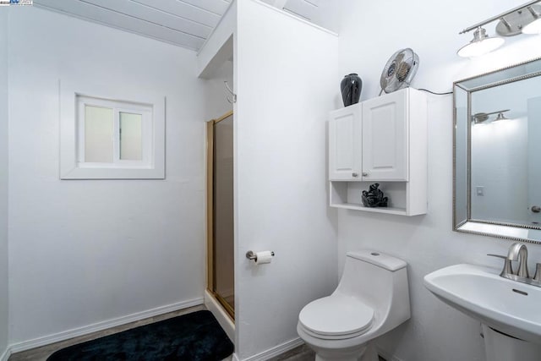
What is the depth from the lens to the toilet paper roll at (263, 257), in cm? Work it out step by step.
Edge pixels: (255, 255), (273, 255)
Real size across the line of sight ~ 11.5 cm
Size in pixels = 273 - 255 = 18 px
Focal length ~ 240 px
Distance from the camera = focal length * real size / size in pixels = 240 * 11.5 / 18 = 153.3 cm
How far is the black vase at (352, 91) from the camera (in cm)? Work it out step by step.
Edge pixels: (351, 73), (351, 105)
Real size across the line of sight ~ 22.1 cm
Size in pixels = 105 - 73 = 32 px
Distance from the camera = focal length * real size / size in pixels = 240 * 22.1 / 32 = 165.8 cm
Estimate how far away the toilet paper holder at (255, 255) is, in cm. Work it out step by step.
Edge pixels: (245, 255), (274, 255)
Real size across the line of sight ~ 18.8 cm
Size in pixels = 274 - 245 = 29 px
Distance from the camera = focal length * real size / size in pixels = 240 * 18.8 / 29 = 155.6 cm
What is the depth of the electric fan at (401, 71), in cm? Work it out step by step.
Edge pixels: (409, 47), (386, 93)
Real size across the line of sight ~ 30.3 cm
Size in pixels = sqrt((409 - 386)**2 + (93 - 47)**2) = 51 px
Distance from the camera = focal length * real size / size in pixels = 240 * 30.3 / 51 = 142.6 cm
